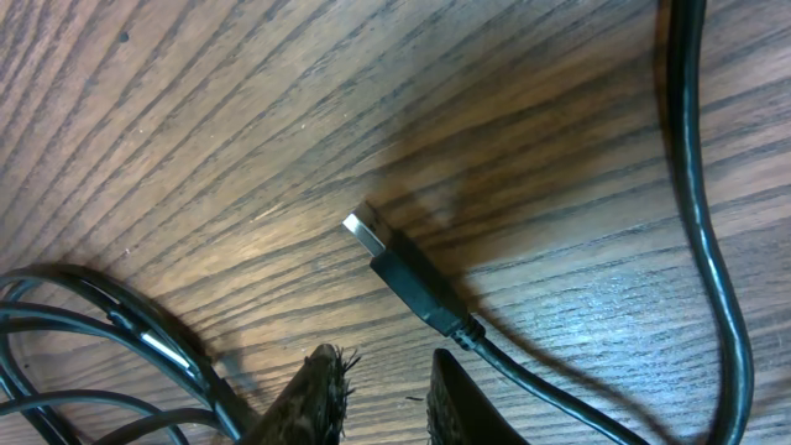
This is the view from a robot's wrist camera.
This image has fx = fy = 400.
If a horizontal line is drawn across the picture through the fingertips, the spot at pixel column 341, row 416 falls below it.
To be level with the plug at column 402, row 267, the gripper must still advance 2 centimeters.
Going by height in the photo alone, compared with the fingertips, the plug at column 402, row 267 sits higher.
